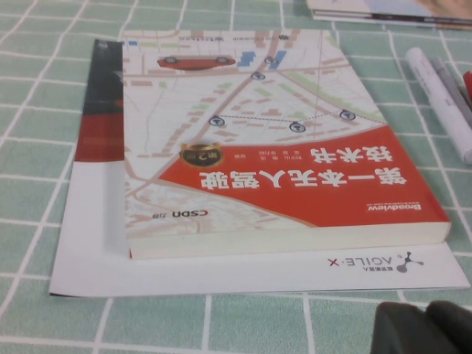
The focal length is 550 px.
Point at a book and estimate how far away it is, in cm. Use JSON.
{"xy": [262, 150], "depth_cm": 36.9}
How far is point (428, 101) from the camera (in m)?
0.44
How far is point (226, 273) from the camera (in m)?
0.30
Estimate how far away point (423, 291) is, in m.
0.29
